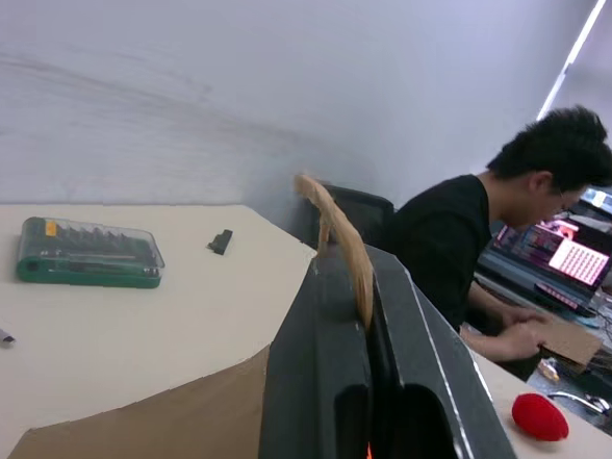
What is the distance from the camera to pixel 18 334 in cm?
33.6

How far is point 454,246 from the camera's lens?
0.885 m

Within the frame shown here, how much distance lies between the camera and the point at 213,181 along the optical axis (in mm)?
840

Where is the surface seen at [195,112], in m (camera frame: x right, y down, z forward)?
(-0.202, -0.212, 0.740)

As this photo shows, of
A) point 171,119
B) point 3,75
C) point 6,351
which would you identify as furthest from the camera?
point 171,119

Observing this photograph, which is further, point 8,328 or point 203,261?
point 203,261

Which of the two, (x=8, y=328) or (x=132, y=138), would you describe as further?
(x=132, y=138)

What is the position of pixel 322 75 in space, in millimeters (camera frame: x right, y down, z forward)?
(35, -342, 903)

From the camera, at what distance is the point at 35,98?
0.530 metres

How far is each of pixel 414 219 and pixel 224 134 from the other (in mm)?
449

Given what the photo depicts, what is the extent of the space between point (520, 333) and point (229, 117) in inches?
32.74

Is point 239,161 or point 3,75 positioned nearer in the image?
point 3,75

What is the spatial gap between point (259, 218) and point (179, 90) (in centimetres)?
29.3

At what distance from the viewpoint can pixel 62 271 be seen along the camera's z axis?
41.8cm

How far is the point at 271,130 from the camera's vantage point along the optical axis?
2.911 ft

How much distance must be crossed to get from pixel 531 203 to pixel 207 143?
0.740m

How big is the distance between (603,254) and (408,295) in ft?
4.257

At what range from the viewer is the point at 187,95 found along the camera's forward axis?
707 mm

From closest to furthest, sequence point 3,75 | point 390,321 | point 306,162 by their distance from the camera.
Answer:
point 390,321, point 3,75, point 306,162

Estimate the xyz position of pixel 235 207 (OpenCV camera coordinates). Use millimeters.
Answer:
(-146, -45, 849)

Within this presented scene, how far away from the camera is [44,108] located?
21.38 inches

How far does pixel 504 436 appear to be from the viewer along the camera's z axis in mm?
56
